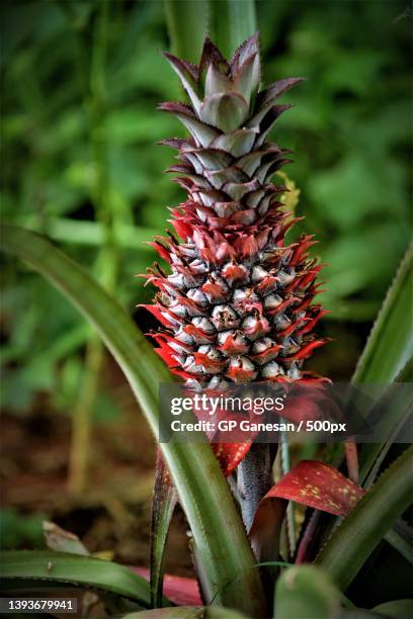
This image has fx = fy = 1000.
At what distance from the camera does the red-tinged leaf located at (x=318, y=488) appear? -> Approx. 515 millimeters
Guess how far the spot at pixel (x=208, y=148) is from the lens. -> Approx. 480 millimeters
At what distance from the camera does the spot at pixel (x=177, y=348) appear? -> Approx. 510 millimeters
